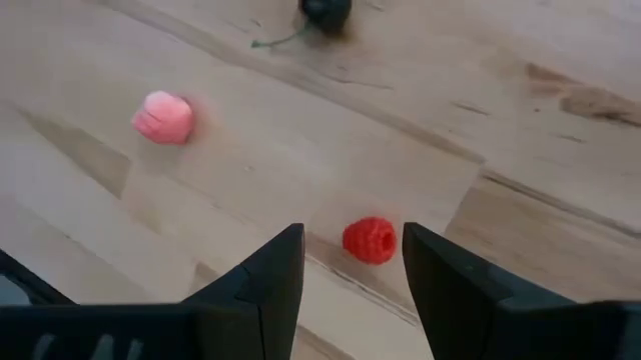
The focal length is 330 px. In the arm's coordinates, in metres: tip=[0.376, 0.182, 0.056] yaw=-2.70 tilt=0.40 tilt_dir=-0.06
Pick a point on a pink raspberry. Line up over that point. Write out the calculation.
Pink raspberry: at (163, 118)
Where the gripper would land: (391, 198)
Gap right in the image ≈ -0.120 m
Gap up in the image ≈ 0.040 m
Image right, in the arm's axes = (cos(yaw), sin(yaw)) = (cos(-2.70), sin(-2.70)) = (-0.904, -0.427)
Image up, in the arm's axes = (-sin(yaw), cos(yaw)) = (0.427, -0.904)
Move = gap right × image right + gap up × image up = -0.120 × (-0.904, -0.427) + 0.040 × (0.427, -0.904) = (0.126, 0.015) m
Goal = tip + move = (0.376, 0.182) + (0.126, 0.015) = (0.502, 0.197) m
Distance to move = √(0.126² + 0.015²) = 0.127 m
Already lined up (within 0.02 m)? 0.127 ≥ 0.02, so no
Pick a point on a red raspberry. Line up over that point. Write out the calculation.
Red raspberry: at (370, 240)
Where the gripper would land: (391, 198)
Gap right in the image ≈ -0.006 m
Gap up in the image ≈ -0.018 m
Image right, in the arm's axes = (cos(yaw), sin(yaw)) = (cos(-2.70), sin(-2.70)) = (-0.904, -0.427)
Image up, in the arm's axes = (-sin(yaw), cos(yaw)) = (0.427, -0.904)
Move = gap right × image right + gap up × image up = -0.006 × (-0.904, -0.427) + (-0.018) × (0.427, -0.904) = (-0.002, 0.019) m
Goal = tip + move = (0.376, 0.182) + (-0.002, 0.019) = (0.374, 0.201) m
Distance to move = √((-0.002)² + 0.019²) = 0.019 m
Already lined up (within 0.02 m)? 0.019 < 0.02, so yes
